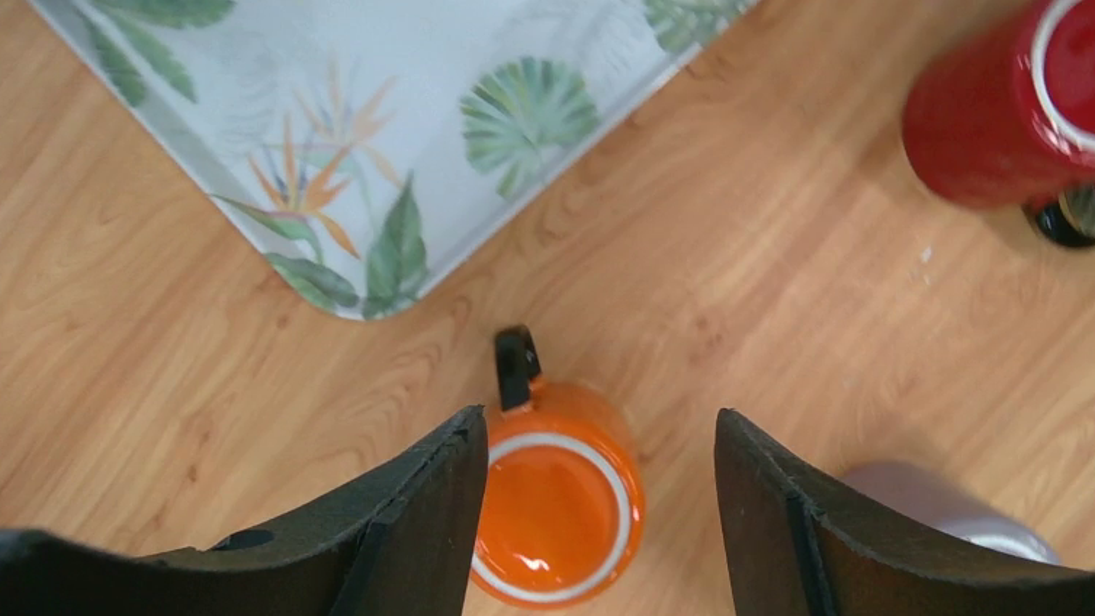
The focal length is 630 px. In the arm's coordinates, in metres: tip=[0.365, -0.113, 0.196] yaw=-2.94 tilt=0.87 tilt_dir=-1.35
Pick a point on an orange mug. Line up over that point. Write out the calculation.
Orange mug: pixel (556, 542)
Spot straight below the gripper: (607, 376)
Offset right in the picture: about -0.019 m
Offset up in the picture: about -0.062 m
Picture right, in the arm's axes = (cos(yaw), sin(yaw)) = (cos(-2.94), sin(-2.94)) = (-0.980, -0.200)
Picture up, in the arm's axes = (-sin(yaw), cos(yaw)) = (0.200, -0.980)
Move = offset right * picture right + offset up * picture up = -0.019 * (-0.980, -0.200) + (-0.062) * (0.200, -0.980) = (0.006, 0.065) m
New position = tip + move = (0.365, -0.113) + (0.006, 0.065) = (0.371, -0.048) m
Distance to move = sqrt(0.006^2 + 0.065^2) = 0.065 m
Lined up already (within 0.02 m)? 0.065 >= 0.02, so no
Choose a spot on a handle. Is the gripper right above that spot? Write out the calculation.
Handle: pixel (519, 368)
Spot straight below the gripper: (607, 376)
Offset right in the picture: about -0.037 m
Offset up in the picture: about 0.007 m
Picture right, in the arm's axes = (cos(yaw), sin(yaw)) = (cos(-2.94), sin(-2.94)) = (-0.980, -0.200)
Picture up, in the arm's axes = (-sin(yaw), cos(yaw)) = (0.200, -0.980)
Move = offset right * picture right + offset up * picture up = -0.037 * (-0.980, -0.200) + 0.007 * (0.200, -0.980) = (0.038, 0.001) m
New position = tip + move = (0.365, -0.113) + (0.038, 0.001) = (0.403, -0.112) m
Distance to move = sqrt(0.038^2 + 0.001^2) = 0.038 m
Lined up (within 0.02 m)? 0.038 >= 0.02, so no
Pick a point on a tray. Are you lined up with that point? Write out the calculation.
Tray: pixel (369, 118)
Spot straight below the gripper: (607, 376)
Offset right in the picture: about -0.122 m
Offset up in the picture: about 0.130 m
Picture right, in the arm's axes = (cos(yaw), sin(yaw)) = (cos(-2.94), sin(-2.94)) = (-0.980, -0.200)
Picture up, in the arm's axes = (-sin(yaw), cos(yaw)) = (0.200, -0.980)
Move = offset right * picture right + offset up * picture up = -0.122 * (-0.980, -0.200) + 0.130 * (0.200, -0.980) = (0.146, -0.103) m
New position = tip + move = (0.365, -0.113) + (0.146, -0.103) = (0.511, -0.216) m
Distance to move = sqrt(0.146^2 + (-0.103)^2) = 0.179 m
Lined up (within 0.02 m)? 0.179 >= 0.02, so no
